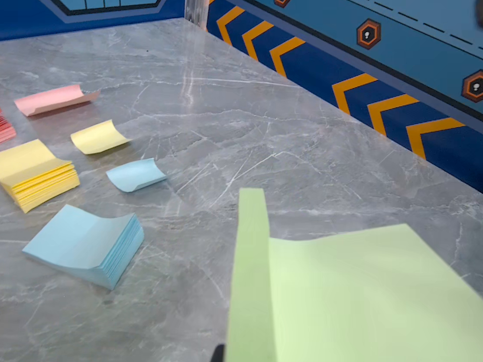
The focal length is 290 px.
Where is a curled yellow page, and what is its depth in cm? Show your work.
Position in the image: (95, 139)
Opposite edges: (76, 146), (117, 131)
Size in the image = sqrt((117 - 76)**2 + (146 - 131)**2) = 44 px
True size ~ 4.9 cm
Distance = focal length * true size / size in the image = 290 * 4.9 / 44 = 32.3 cm
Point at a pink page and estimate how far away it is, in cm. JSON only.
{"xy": [67, 96], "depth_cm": 36.9}
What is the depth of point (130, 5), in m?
0.610
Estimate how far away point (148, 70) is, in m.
0.477
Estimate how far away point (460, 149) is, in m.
0.523
